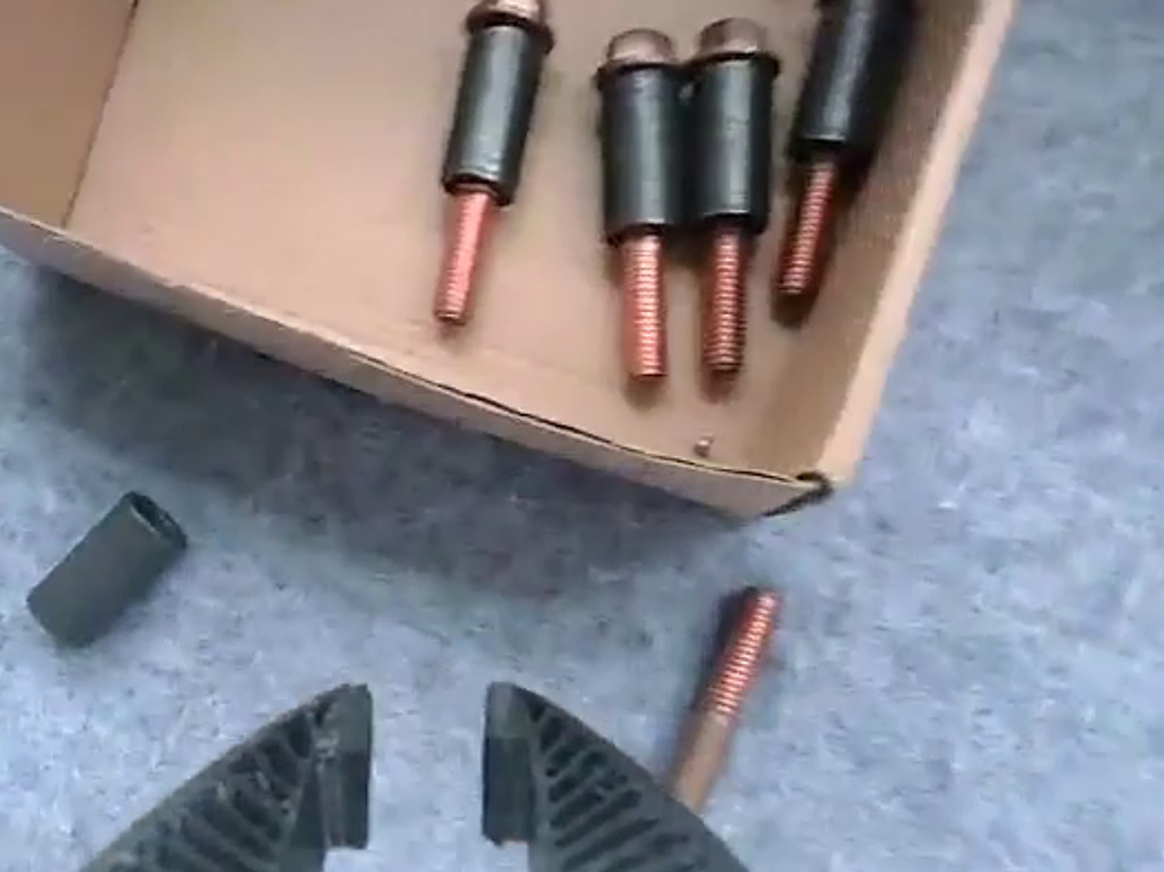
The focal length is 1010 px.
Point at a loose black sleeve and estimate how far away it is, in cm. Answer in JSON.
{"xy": [107, 567], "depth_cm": 23.0}
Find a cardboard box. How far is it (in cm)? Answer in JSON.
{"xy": [5, 98], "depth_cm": 21.7}
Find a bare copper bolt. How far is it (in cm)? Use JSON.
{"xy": [733, 673], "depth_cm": 21.5}
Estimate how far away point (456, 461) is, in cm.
23.4
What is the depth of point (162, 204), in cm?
24.7
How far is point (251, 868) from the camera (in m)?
0.09
